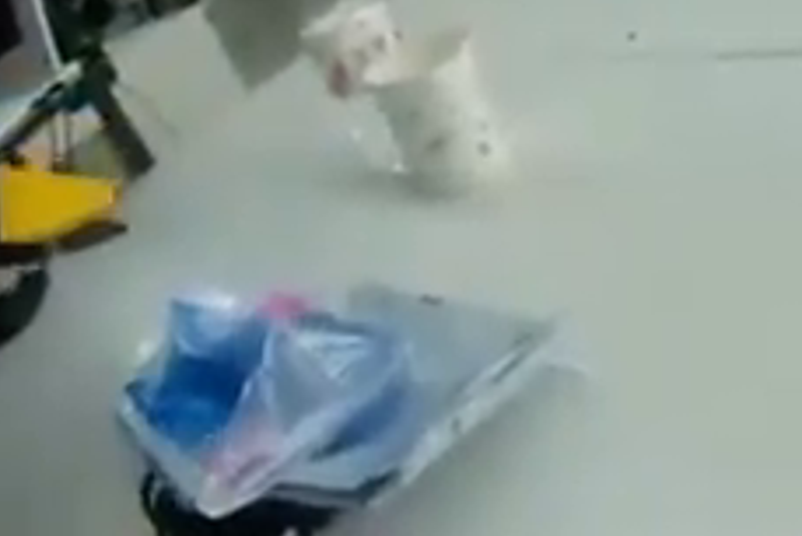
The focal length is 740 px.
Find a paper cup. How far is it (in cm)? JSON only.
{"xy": [436, 103], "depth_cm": 40.7}
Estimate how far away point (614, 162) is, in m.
0.400
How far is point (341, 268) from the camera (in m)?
0.429
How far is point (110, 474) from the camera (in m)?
0.354
